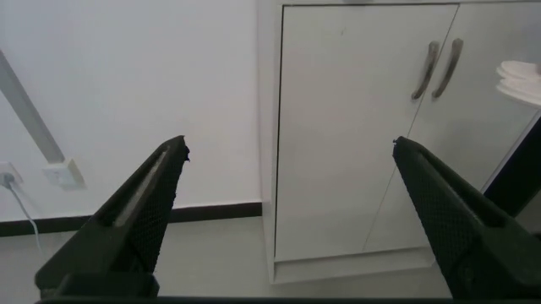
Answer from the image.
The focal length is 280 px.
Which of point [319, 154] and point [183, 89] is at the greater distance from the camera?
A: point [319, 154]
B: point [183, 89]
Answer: B
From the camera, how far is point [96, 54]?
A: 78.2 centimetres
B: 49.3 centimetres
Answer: B
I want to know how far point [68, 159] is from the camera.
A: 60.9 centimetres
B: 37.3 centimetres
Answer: A
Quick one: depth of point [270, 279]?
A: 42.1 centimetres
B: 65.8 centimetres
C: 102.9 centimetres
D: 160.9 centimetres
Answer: B
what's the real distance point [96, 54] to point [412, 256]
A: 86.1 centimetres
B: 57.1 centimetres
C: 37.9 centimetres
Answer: A
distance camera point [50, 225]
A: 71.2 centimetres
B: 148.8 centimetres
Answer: A
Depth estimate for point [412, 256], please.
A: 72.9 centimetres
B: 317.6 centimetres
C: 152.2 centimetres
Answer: A
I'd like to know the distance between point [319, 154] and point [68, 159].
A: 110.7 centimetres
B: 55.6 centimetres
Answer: B
